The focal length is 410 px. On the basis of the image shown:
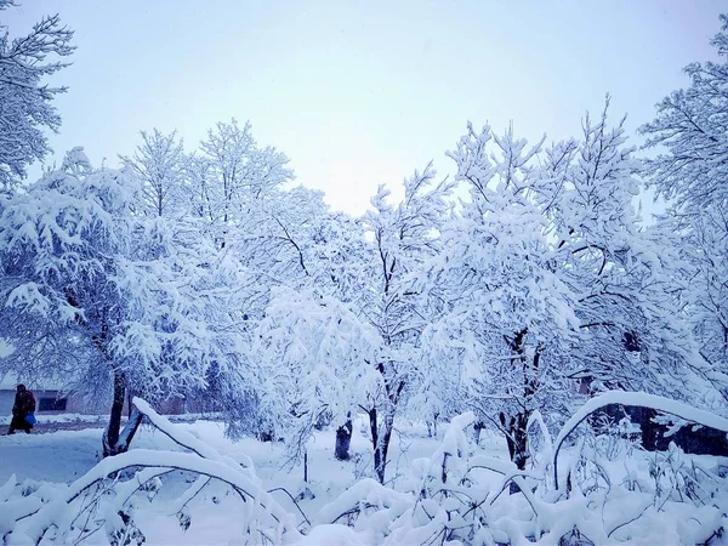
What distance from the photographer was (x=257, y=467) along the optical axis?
11.0m

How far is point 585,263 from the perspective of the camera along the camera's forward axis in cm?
706

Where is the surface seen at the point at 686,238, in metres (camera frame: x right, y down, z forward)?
(8.07, -0.87, 10.22)

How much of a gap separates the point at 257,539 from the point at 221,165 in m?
17.6

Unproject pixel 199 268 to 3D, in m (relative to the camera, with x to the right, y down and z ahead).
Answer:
(-3.59, -0.09, 8.91)

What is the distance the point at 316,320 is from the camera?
21.5ft

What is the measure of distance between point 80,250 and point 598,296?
892 cm

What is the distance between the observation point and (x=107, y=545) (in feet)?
5.54

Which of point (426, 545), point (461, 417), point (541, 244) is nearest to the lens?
point (426, 545)

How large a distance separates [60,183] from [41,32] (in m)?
3.59

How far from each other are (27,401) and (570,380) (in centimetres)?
1413

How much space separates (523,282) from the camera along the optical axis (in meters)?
5.37

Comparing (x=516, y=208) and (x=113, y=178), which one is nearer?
(x=516, y=208)

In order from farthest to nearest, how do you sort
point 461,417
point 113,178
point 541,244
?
point 113,178, point 541,244, point 461,417

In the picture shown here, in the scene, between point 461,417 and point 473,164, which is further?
point 473,164

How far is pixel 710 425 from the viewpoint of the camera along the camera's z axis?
1.33m

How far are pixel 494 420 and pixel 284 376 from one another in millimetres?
4770

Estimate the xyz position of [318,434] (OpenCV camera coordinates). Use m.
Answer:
(-2.18, 7.76, 19.55)

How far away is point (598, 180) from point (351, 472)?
954 centimetres

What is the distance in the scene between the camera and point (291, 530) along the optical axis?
5.13 feet

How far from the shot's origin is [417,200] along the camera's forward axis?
8.54 meters

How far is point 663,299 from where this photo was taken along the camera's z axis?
5758mm

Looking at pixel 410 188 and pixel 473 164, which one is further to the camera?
pixel 410 188
